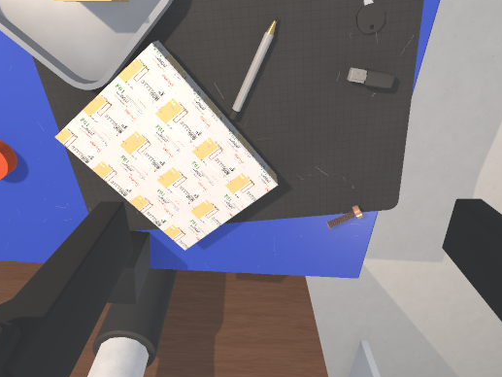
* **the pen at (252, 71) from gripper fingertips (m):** 0.25
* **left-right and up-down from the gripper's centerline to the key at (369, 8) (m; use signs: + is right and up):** 0.10, 0.06
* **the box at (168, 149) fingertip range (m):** 0.26
